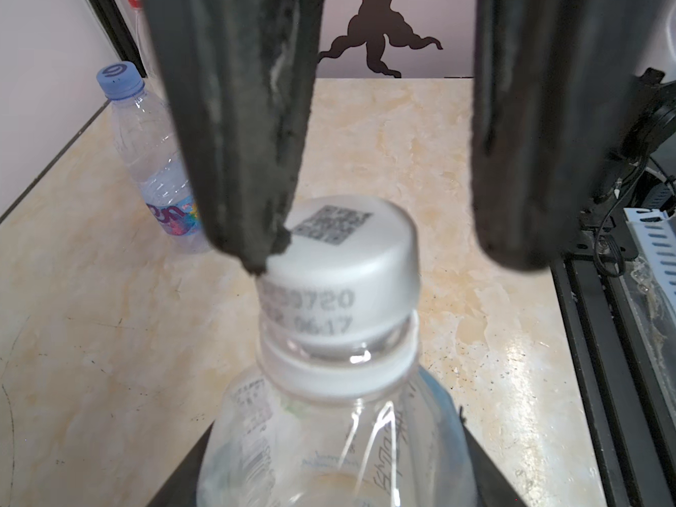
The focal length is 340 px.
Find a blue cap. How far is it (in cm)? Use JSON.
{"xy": [122, 84], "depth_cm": 27.4}
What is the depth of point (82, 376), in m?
0.333
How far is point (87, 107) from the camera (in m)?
0.635
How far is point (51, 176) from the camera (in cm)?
52.2
